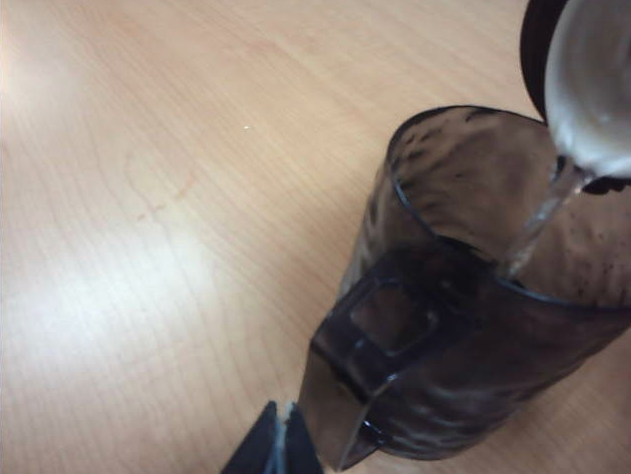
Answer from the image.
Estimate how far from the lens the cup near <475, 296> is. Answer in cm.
Maybe 9.5 centimetres.
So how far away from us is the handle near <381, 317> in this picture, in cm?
The handle near <381, 317> sits about 9.6 centimetres away.
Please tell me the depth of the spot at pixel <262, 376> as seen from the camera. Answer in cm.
Its depth is about 16.8 centimetres.
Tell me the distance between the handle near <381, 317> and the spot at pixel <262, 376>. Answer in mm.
They're about 87 millimetres apart.
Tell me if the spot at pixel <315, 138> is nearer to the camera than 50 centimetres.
Yep.
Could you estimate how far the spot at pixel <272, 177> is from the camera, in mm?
About 249 millimetres from the camera.
